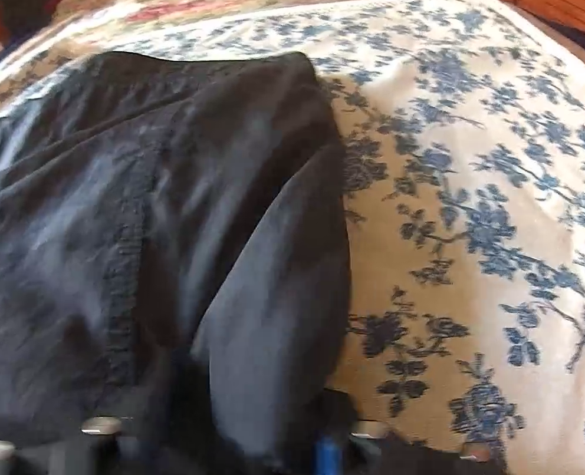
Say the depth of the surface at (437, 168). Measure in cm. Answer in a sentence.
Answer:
From the lens, the surface at (437, 168) is about 21.6 centimeters away.
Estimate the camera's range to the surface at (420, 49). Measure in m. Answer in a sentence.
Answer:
Seen from the camera, the surface at (420, 49) lies at a depth of 0.353 meters.
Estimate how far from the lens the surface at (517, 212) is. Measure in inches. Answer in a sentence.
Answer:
The surface at (517, 212) appears at a camera distance of 7.2 inches.
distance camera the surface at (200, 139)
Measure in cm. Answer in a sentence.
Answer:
From the viewpoint of this photo, the surface at (200, 139) is 18.0 centimeters away.
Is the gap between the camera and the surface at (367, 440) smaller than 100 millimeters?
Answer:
Yes
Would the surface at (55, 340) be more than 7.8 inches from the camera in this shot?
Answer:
No
